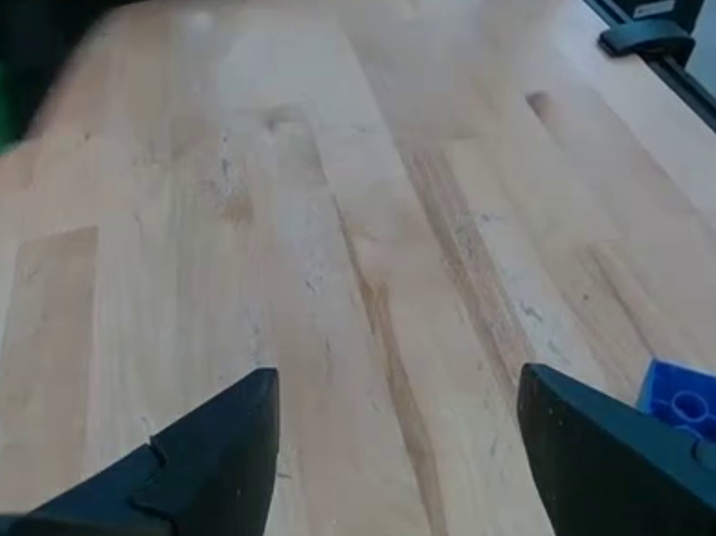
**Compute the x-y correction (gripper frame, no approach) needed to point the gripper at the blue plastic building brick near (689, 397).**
Right: 12.5 cm, down: 6.6 cm.

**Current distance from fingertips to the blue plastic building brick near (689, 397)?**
17.6 cm.

